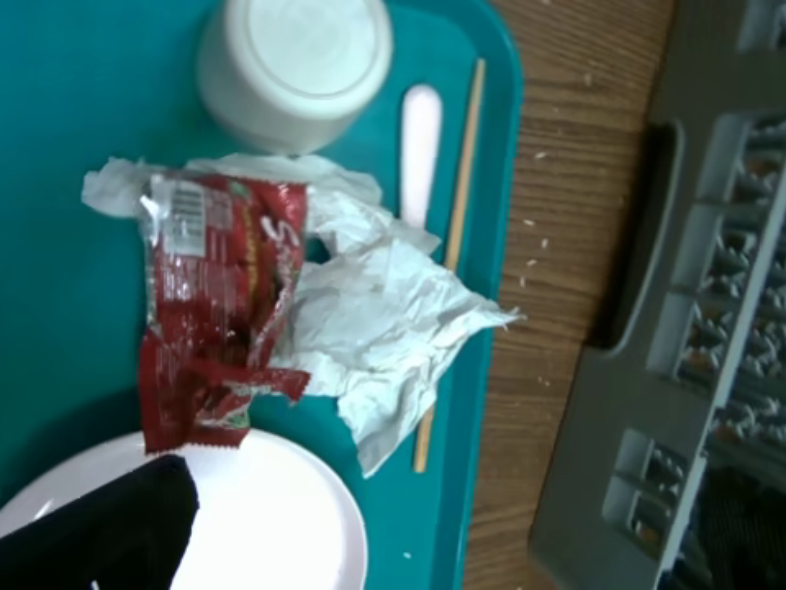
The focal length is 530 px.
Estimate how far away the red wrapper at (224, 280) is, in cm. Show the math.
True span ~ 11.8 cm
Endpoints: (224, 177), (224, 444)
Span in the image = 444 - 177 = 267 px
Depth = focal length * true span / span in the image = 530 * 11.8 / 267 = 23.4 cm
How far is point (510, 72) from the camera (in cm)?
28.4
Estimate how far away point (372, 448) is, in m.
0.303
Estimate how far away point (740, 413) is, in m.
0.422
